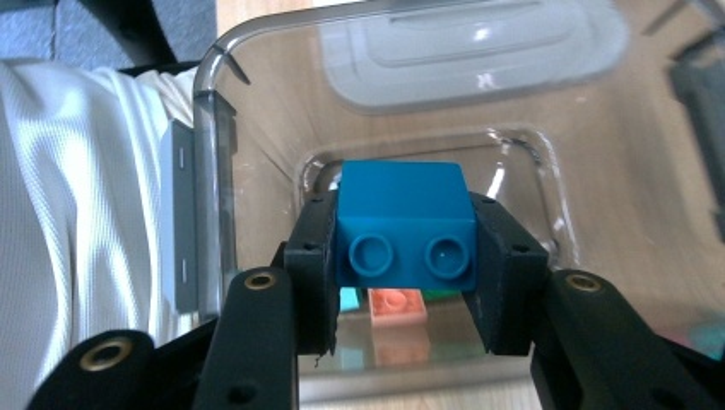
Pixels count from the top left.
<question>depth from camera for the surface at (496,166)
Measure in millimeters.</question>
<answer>about 281 mm</answer>
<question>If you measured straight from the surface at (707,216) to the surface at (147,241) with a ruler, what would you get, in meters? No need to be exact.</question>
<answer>about 0.42 m</answer>
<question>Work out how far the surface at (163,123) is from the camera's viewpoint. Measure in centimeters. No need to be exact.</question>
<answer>about 33 cm</answer>
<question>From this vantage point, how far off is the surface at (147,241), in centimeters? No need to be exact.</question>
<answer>about 28 cm</answer>
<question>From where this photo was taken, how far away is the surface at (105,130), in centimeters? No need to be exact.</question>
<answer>about 29 cm</answer>
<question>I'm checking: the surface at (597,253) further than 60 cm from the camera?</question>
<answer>no</answer>
